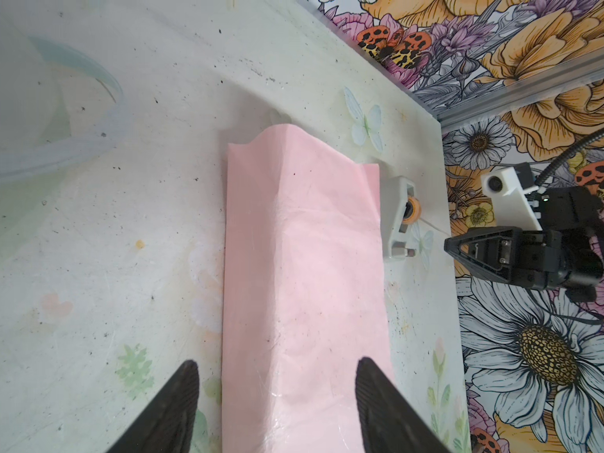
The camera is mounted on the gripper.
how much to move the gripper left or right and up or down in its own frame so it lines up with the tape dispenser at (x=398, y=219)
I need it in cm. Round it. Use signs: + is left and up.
[-18, -7]

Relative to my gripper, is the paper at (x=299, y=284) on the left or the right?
right

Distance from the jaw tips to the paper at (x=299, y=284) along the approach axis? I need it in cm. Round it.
9

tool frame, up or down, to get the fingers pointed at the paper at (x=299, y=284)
down

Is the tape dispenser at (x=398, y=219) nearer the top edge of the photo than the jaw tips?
yes

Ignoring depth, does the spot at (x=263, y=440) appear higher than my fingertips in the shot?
no

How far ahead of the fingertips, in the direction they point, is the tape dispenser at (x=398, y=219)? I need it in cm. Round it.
28

